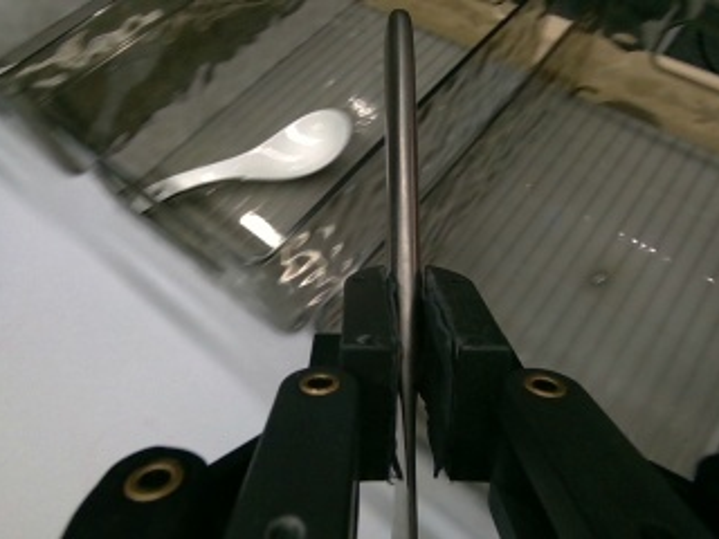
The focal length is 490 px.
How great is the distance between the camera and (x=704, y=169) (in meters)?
0.285

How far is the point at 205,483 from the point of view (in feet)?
0.180

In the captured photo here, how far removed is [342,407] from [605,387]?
206mm

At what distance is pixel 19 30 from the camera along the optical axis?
371 mm

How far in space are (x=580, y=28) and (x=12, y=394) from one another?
346mm

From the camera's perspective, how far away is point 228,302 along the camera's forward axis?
258 millimetres

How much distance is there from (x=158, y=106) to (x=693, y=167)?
1.113ft

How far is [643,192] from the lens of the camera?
280 mm

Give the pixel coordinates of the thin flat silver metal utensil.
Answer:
[398, 169]

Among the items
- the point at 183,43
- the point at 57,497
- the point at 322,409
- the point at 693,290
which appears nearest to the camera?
the point at 322,409

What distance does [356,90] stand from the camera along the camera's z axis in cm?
32.9

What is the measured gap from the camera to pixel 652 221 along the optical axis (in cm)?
27.0

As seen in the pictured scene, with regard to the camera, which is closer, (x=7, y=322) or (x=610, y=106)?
(x=7, y=322)

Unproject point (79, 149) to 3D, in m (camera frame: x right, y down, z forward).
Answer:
(-0.177, -0.076, 0.306)

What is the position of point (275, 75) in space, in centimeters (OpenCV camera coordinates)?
(-6.0, -13.7, 34.4)

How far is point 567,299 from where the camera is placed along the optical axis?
25.0 cm

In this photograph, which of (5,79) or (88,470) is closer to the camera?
(88,470)

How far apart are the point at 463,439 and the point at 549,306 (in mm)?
193
